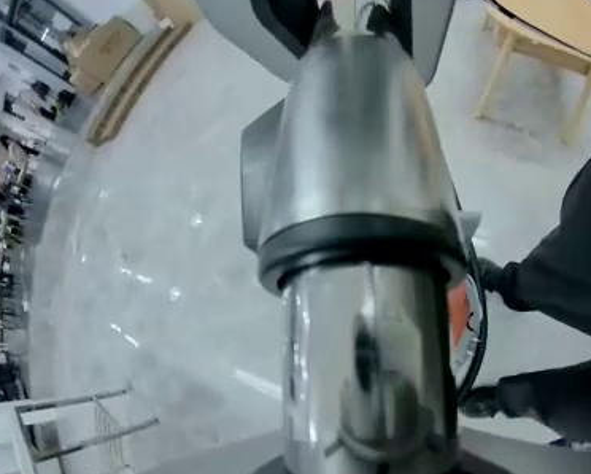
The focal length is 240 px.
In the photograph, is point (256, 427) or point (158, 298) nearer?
point (256, 427)

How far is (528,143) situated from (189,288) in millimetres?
1729

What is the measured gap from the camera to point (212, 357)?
1.074 metres

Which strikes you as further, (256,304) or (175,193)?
(175,193)

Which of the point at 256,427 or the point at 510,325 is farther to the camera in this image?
the point at 256,427

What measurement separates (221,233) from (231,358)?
0.606 metres

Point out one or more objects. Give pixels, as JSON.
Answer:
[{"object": "chrome wand", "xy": [361, 355]}]

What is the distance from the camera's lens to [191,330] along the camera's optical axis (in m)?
1.180

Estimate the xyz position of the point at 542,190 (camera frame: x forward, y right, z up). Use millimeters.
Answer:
(635, 914, 252)

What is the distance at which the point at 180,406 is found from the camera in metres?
1.094

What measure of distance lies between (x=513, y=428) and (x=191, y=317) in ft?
4.946

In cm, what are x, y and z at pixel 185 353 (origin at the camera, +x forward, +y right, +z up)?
(116.1, -60.2, -56.4)

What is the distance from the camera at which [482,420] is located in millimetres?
485

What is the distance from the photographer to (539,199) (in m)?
0.632

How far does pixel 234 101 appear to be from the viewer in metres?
1.628

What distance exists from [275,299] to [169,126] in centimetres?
178.5

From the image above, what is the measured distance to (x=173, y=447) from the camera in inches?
41.33

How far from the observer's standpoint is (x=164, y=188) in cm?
166.5
